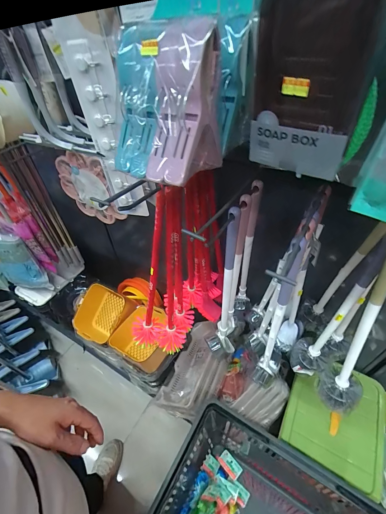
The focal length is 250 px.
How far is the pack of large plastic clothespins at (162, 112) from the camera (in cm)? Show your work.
Opposite edges: (173, 19), (178, 186)
Real size ≈ 18.7 cm
Apparent size = √((178 - 173)² + (186 - 19)²) = 167 px
Distance from the camera = focal length × real size / apparent size = 250 × 18.7 / 167 = 28.0 cm
